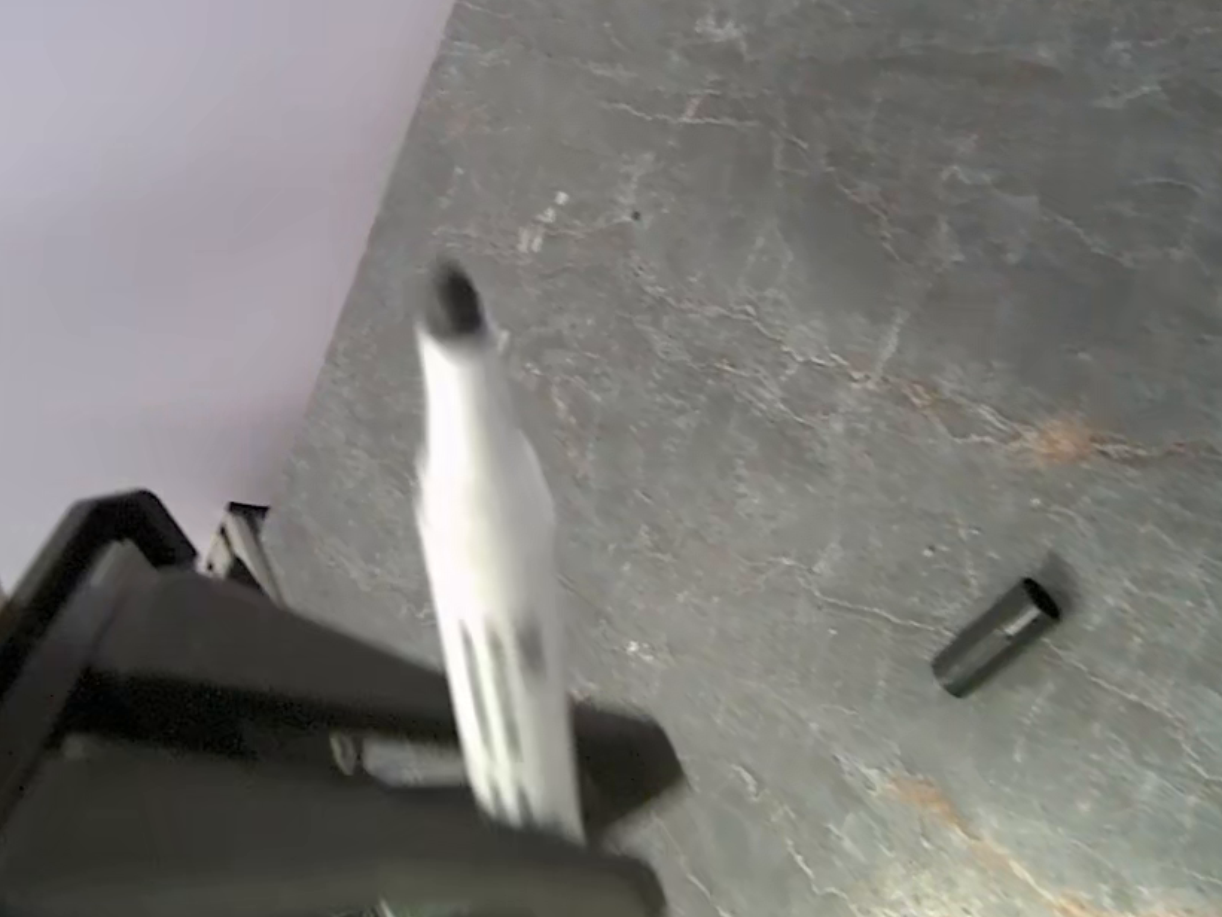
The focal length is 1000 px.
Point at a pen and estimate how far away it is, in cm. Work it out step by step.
Pixel: (481, 481)
Endpoints: (424, 561), (554, 548)
Apparent span = √((554 − 424)² + (561 − 548)²) = 131 px
Real span ≈ 1.3 cm
Depth = focal length × real span / apparent span = 1000 × 1.3 / 131 = 9.9 cm
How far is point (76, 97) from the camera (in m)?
0.50
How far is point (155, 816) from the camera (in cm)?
12.6
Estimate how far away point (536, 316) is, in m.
0.45
